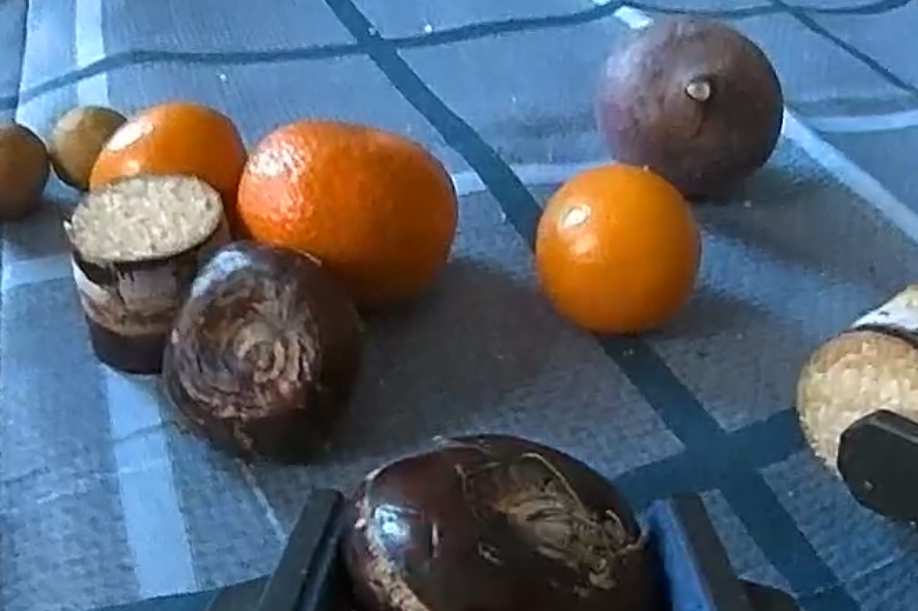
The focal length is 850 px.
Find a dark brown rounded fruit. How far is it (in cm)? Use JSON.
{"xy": [690, 99], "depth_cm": 19.9}
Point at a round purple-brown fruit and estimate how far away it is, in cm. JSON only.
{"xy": [499, 566], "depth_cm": 9.5}
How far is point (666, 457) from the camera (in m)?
0.158
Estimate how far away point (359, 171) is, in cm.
16.5
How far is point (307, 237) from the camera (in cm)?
16.0
